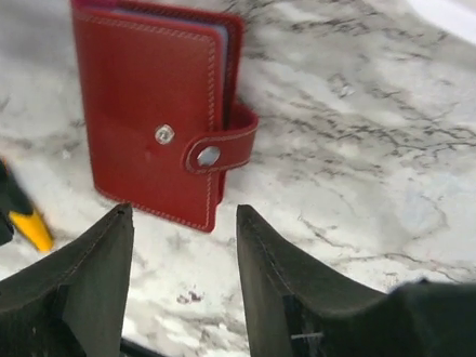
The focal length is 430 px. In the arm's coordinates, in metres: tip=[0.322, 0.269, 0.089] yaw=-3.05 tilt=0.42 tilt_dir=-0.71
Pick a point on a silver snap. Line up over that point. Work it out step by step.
Silver snap: at (210, 155)
Where the gripper would land: (211, 162)
Offset right in the image ≈ 0.000 m
Offset up in the image ≈ 0.003 m
Image right, in the arm's axes = (cos(yaw), sin(yaw)) = (cos(-3.05), sin(-3.05)) = (-0.996, -0.091)
Image up, in the arm's axes = (-sin(yaw), cos(yaw)) = (0.091, -0.996)
Move = offset right * image right + offset up * image up = 0.000 * (-0.996, -0.091) + 0.003 * (0.091, -0.996) = (0.000, -0.003) m
Target = tip + move = (0.322, 0.269) + (0.000, -0.003) = (0.322, 0.266) m
Distance to move = sqrt(0.000^2 + (-0.003)^2) = 0.003 m
Lined up to begin with (within 0.02 m)? 0.003 < 0.02, so yes
